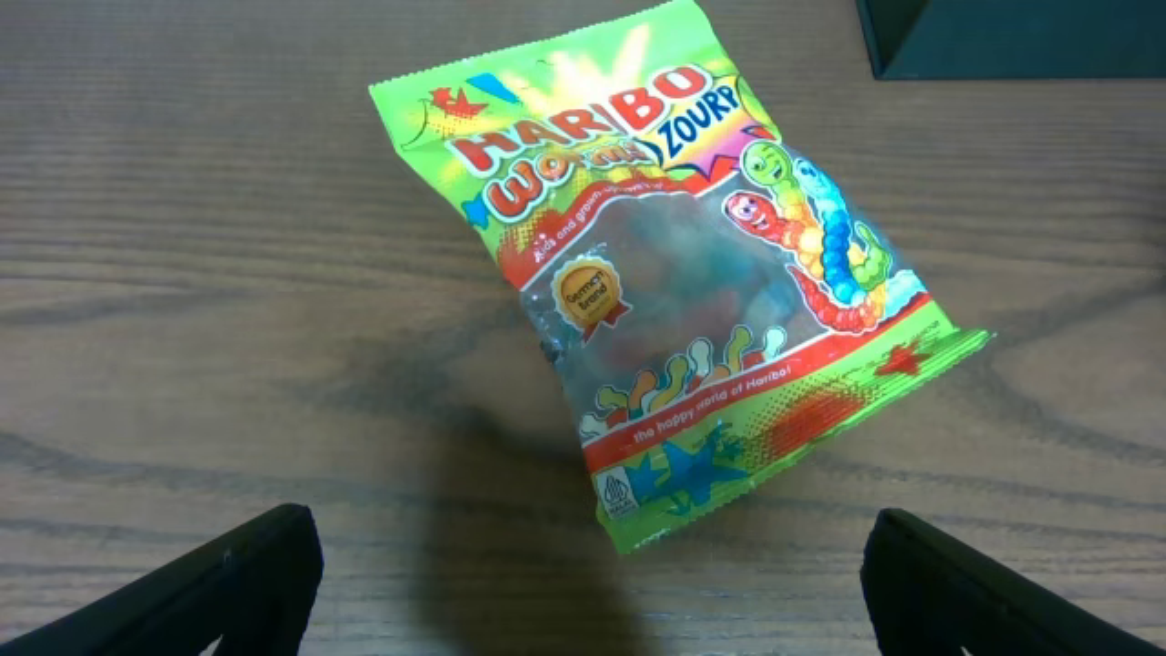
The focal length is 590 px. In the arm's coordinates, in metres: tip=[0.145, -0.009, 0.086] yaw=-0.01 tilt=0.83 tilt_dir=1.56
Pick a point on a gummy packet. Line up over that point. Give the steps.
Gummy packet: at (738, 319)
Where the gripper would land: (580, 547)
Gap right in the image ≈ 0.047 m
Gap up in the image ≈ 0.065 m
Image right, in the arm's axes = (cos(yaw), sin(yaw)) = (cos(-0.01), sin(-0.01)) = (1.000, -0.010)
Image up, in the arm's axes = (-sin(yaw), cos(yaw)) = (0.010, 1.000)
Move = gap right × image right + gap up × image up = 0.047 × (1.000, -0.010) + 0.065 × (0.010, 1.000) = (0.048, 0.065) m
Target = tip + move = (0.145, -0.009) + (0.048, 0.065) = (0.193, 0.056) m
Length of the move = √(0.048² + 0.065²) = 0.081 m
Lined up before moving (within 0.02 m)? 0.081 ≥ 0.02, so no
